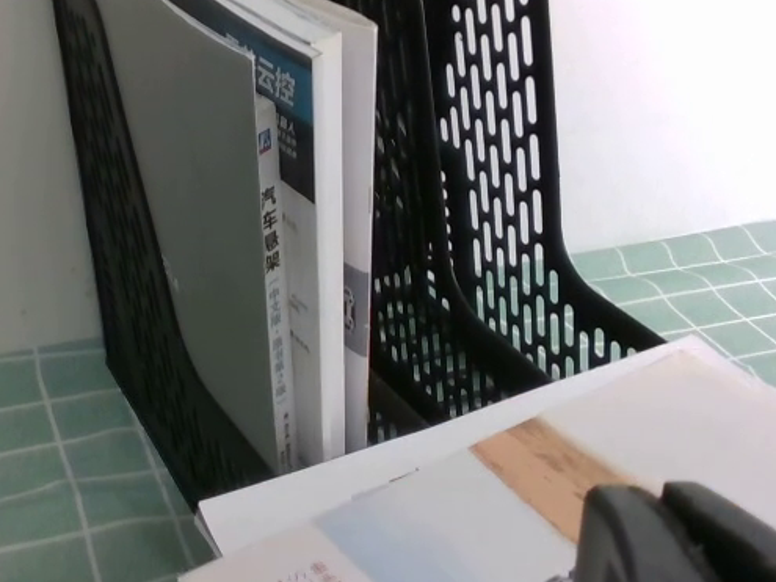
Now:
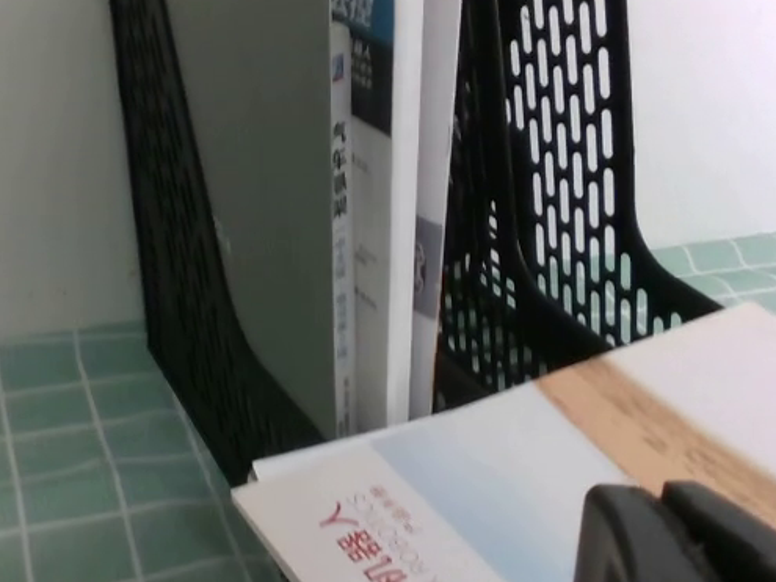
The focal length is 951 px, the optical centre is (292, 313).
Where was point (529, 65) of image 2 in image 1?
[463, 88]
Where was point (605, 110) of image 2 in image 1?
[533, 135]
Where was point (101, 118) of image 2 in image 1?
[53, 150]
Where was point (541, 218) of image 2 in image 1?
[477, 233]
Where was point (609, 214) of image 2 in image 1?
[538, 232]
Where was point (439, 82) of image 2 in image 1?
[359, 152]
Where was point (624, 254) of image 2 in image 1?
[552, 271]
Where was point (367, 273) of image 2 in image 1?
[300, 319]
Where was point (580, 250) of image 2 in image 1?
[513, 264]
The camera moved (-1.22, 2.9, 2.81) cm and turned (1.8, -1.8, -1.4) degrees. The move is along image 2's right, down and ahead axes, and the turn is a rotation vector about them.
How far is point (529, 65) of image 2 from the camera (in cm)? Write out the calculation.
Same point in image 1: (463, 88)
Lens distortion: small
Corrected for the turn = (463, 88) rotated by (-1.8, 1.8, 1.4) degrees = (498, 123)
Parallax in y = 123 - 65 = 58 px
Pixels from centre = 123 - 313 = -190 px
Depth = (focal length * move down - pixels from centre * move ahead) / parallax = (951 * 2.9 - (-190) * 2.81) / 58 = (2757.9 - (-533.9)) / 58 = 3291.8 / 58 = 56.8 cm
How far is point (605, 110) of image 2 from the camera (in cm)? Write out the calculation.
Same point in image 1: (533, 135)
Lens distortion: small
Corrected for the turn = (533, 135) rotated by (-1.8, 1.8, 1.4) degrees = (568, 171)
Parallax in y = 171 - 110 = 61 px
Pixels from centre = 171 - 313 = -142 px
Depth = (focal length * move down - pixels from centre * move ahead) / parallax = (951 * 2.9 - (-142) * 2.81) / 61 = (2757.9 - (-399.02)) / 61 = 3156.92 / 61 = 51.8 cm
